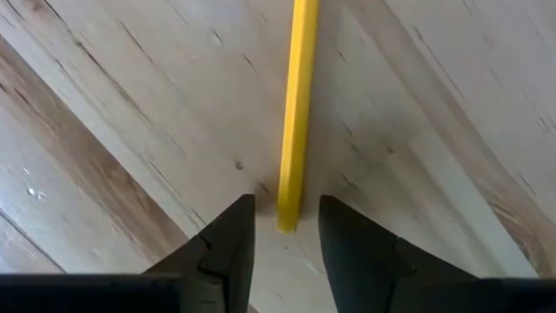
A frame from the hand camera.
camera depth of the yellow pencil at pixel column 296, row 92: 100 millimeters
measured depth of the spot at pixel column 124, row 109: 104 millimeters
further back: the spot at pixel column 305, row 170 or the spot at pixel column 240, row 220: The spot at pixel column 305, row 170
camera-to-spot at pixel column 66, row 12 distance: 97 millimeters
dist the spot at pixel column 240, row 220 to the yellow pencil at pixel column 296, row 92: 43 millimeters
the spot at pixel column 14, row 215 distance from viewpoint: 110 millimeters
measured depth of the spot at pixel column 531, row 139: 110 millimeters
